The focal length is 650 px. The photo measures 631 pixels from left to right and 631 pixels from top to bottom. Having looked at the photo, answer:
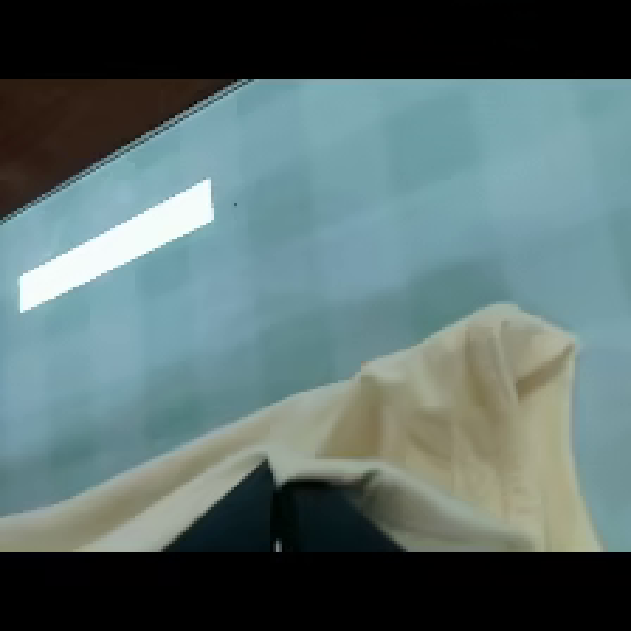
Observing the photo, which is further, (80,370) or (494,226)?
(80,370)

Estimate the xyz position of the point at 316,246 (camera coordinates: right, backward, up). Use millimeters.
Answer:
(20, -294, 48)

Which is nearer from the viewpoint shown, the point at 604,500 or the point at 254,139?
the point at 604,500

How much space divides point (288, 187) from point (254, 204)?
0.066 feet

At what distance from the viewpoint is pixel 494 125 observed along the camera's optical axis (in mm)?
256

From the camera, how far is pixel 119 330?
35.8 centimetres

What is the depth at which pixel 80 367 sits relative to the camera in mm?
373

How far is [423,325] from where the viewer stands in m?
0.260

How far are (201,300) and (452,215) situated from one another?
13.1 centimetres

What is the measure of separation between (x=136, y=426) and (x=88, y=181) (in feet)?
0.513

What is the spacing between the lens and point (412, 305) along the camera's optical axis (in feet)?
0.866

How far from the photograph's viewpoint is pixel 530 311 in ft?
0.776

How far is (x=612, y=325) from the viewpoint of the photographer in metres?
0.222

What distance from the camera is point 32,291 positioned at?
16.08 inches

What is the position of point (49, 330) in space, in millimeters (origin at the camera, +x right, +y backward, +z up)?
(-136, -392, 12)

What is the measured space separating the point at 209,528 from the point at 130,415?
0.212m

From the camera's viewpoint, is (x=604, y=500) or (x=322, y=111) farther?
(x=322, y=111)

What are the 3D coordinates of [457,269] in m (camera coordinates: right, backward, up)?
(0.073, -0.255, 0.032)

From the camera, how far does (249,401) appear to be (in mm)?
303

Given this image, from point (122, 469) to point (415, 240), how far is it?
0.629ft

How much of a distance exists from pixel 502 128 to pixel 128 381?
0.220 m
